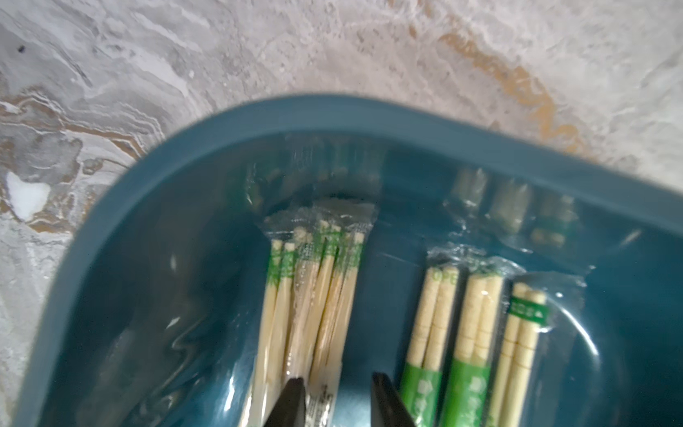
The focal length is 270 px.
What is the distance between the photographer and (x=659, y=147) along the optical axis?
0.323 ft

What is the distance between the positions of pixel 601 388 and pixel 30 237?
230 mm

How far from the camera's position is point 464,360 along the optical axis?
95 mm

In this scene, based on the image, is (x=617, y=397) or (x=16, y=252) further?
(x=16, y=252)

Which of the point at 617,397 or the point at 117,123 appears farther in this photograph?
the point at 117,123

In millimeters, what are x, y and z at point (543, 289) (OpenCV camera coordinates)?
(71, 25, 96)

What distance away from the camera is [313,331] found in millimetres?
95

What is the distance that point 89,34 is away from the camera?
115 millimetres

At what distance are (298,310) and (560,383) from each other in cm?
9.6

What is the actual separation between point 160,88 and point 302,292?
0.095 metres

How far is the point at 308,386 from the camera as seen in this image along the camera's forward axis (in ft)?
0.314

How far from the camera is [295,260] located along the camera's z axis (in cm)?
9.6

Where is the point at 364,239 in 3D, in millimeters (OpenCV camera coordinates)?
(8, 9, 98)

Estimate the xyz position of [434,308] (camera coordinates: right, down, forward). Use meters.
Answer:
(0.034, 0.033, 0.099)

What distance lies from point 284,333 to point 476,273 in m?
0.072

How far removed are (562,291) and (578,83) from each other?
6.9 centimetres

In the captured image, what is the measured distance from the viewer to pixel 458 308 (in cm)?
9.9

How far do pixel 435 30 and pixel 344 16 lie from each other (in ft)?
0.111

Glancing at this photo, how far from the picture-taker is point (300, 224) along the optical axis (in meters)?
0.096

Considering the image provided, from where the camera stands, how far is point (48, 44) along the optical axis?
11.7 centimetres
